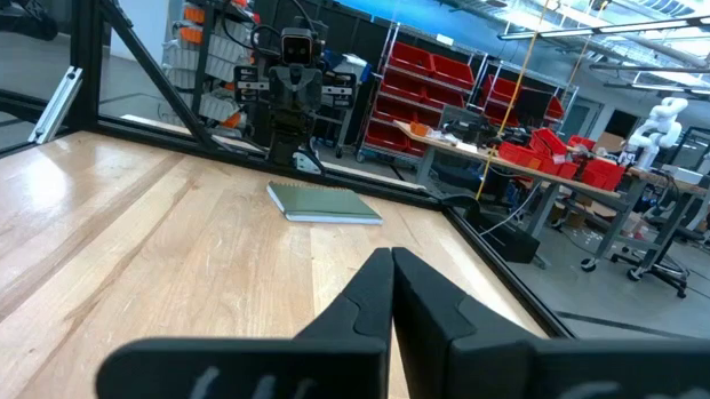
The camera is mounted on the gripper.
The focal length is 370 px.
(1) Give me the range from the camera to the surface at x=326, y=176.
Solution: ~74.5 centimetres
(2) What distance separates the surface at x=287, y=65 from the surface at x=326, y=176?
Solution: ~24.7 centimetres
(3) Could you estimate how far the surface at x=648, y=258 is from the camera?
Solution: ~341.5 centimetres
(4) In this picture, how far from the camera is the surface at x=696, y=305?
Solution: ~321.5 centimetres
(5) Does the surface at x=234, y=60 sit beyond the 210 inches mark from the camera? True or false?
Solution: false
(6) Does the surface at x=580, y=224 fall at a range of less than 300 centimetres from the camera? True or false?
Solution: false
